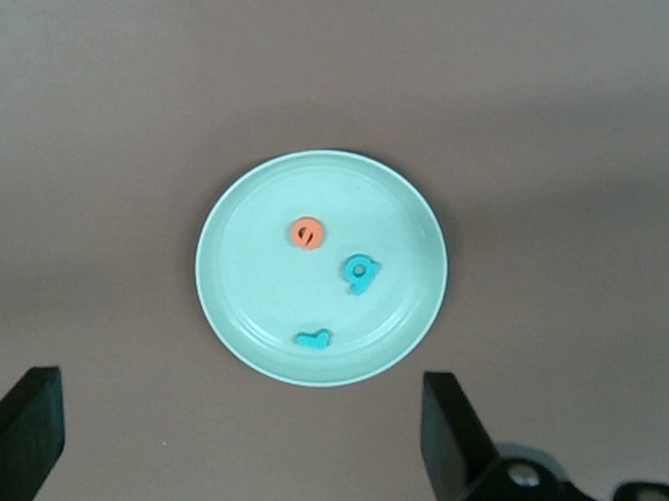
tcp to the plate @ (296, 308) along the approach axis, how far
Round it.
Roughly 34 cm
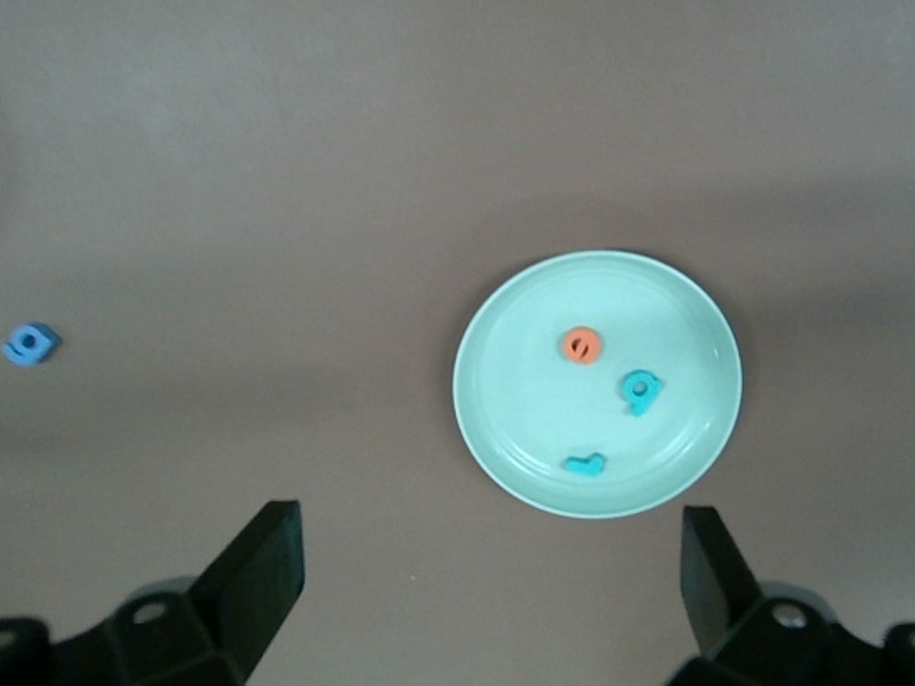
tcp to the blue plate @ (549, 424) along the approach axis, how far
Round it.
Roughly 31 cm
